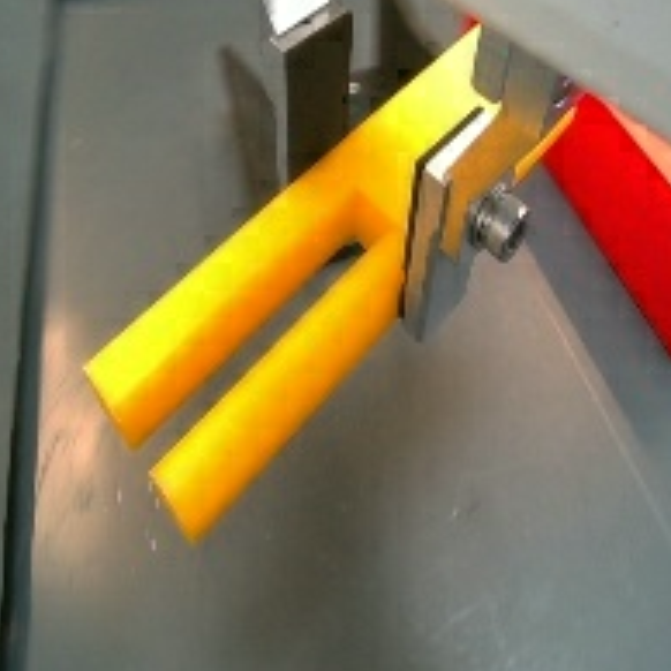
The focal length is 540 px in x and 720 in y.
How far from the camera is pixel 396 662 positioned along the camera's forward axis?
189 mm

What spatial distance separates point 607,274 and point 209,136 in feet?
0.786

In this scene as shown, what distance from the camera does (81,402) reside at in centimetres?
24.8

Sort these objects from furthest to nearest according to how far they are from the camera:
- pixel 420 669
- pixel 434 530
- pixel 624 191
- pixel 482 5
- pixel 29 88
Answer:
pixel 29 88
pixel 624 191
pixel 434 530
pixel 420 669
pixel 482 5

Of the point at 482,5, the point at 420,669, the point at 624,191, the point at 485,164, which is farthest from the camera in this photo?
the point at 624,191

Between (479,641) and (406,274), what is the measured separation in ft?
0.386

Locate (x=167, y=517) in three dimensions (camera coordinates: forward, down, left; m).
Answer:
(0.219, 0.056, 0.068)

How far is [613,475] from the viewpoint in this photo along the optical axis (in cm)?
22.1

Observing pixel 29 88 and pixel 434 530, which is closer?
pixel 434 530

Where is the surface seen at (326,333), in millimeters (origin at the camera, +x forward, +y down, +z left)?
(125, 0, 2)

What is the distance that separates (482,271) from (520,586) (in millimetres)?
123

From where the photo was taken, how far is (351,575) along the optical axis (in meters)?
0.205

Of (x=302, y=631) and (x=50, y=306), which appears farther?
(x=50, y=306)

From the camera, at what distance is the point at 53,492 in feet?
0.741

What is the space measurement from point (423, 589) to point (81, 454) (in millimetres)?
151

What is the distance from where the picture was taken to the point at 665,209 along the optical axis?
237 mm

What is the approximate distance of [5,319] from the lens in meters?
0.254

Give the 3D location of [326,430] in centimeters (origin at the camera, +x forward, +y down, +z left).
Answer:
(23.6, 3.1, 0.4)

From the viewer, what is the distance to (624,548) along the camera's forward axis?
0.206 meters

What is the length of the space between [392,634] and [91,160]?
27.7 centimetres

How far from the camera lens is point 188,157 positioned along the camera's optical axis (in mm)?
334

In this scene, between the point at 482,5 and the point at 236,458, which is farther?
the point at 236,458

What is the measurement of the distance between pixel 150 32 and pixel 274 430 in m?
0.371
